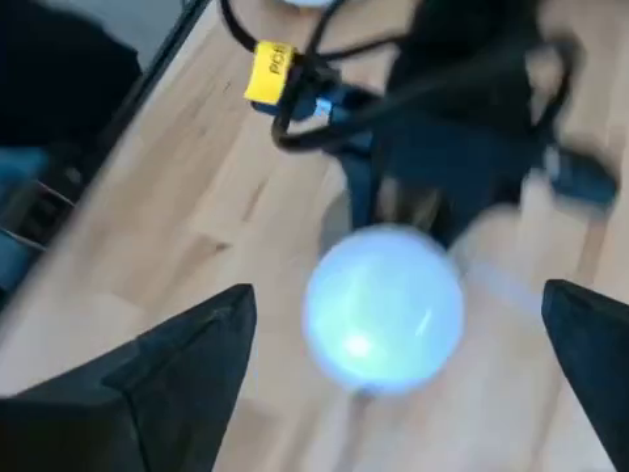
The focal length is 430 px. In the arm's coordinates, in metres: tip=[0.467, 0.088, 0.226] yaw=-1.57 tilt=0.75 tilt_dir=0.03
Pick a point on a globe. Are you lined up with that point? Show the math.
Globe: pixel (383, 321)
Going straight down, the gripper lands at: (399, 333)
Error right in the image ≈ -0.005 m
Error up in the image ≈ 0.004 m
Image right, in the arm's axes = (cos(yaw), sin(yaw)) = (cos(-1.57), sin(-1.57)) = (0.001, -1.000)
Image up, in the arm's axes = (-sin(yaw), cos(yaw)) = (1.000, 0.001)
Move = error right * image right + error up * image up = -0.005 * (0.001, -1.000) + 0.004 * (1.000, 0.001) = (0.004, 0.005) m
Target = tip + move = (0.467, 0.088) + (0.004, 0.005) = (0.471, 0.093) m
Distance to move = sqrt(0.004^2 + 0.005^2) = 0.006 m
Lined up (within 0.02 m)? 0.006 < 0.02, so yes
